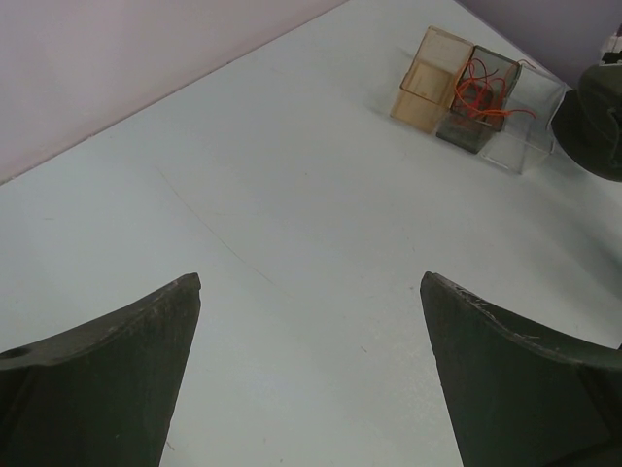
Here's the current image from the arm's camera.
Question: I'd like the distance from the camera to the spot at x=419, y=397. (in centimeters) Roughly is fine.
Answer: 45 centimeters

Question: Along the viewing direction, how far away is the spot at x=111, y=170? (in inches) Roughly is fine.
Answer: 20 inches

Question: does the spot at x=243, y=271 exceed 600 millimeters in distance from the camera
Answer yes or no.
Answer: No

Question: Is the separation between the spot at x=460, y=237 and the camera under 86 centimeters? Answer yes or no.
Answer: Yes

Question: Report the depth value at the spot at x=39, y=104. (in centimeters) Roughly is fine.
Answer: 45 centimeters

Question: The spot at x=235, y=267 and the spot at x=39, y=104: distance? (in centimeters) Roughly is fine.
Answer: 31 centimeters

